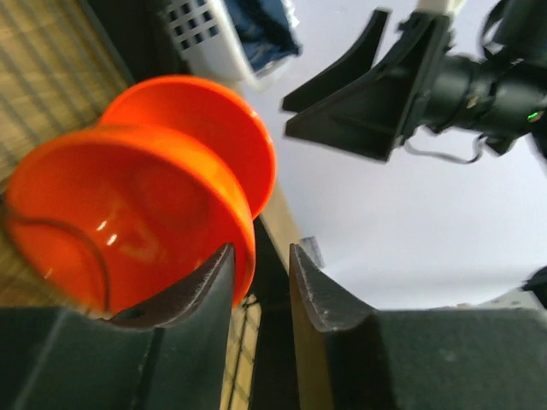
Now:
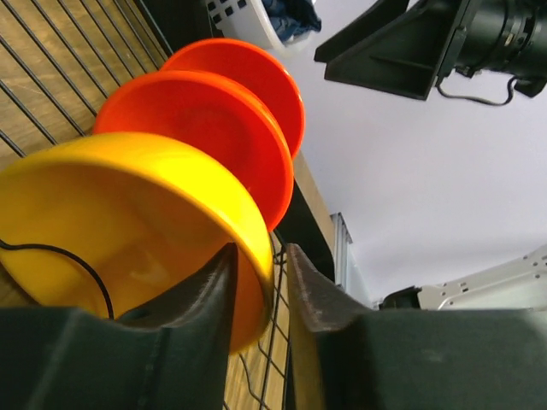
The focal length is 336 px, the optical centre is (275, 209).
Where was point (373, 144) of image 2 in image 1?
[349, 170]
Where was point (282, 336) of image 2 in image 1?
[242, 394]
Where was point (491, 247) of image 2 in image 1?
[461, 277]
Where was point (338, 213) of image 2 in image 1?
[312, 237]
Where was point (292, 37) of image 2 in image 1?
[270, 63]
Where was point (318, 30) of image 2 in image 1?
[298, 55]
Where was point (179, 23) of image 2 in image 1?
[138, 48]
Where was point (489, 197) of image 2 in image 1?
[460, 229]
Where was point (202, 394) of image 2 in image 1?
on the gripper
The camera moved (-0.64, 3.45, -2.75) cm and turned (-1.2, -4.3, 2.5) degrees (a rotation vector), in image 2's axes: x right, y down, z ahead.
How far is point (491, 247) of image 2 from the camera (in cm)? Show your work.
Match in image 1: (461, 277)
Lens distortion: small
Without the rotation = (461, 277) rotated by (1.2, 4.3, -2.5) degrees = (497, 264)
Disparity in y = 264 − 247 = 17 px
Pixels from centre = 264 − 209 = 55 px
Depth = (focal length × move down − pixels from centre × move ahead) / disparity = (336 × 3.45 − 55 × (-2.75)) / 17 = (1159.2 − (-151.25)) / 17 = 1310.45 / 17 = 77.1 cm
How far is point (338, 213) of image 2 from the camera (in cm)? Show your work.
Match in image 1: (312, 237)
Lens distortion: small
Without the rotation = (312, 237) rotated by (1.2, 4.3, -2.5) degrees = (339, 228)
Disparity in y = 228 − 213 = 15 px
Pixels from centre = 228 − 209 = 19 px
Depth = (focal length × move down − pixels from centre × move ahead) / disparity = (336 × 3.45 − 19 × (-2.75)) / 15 = (1159.2 − (-52.25)) / 15 = 1211.45 / 15 = 80.8 cm
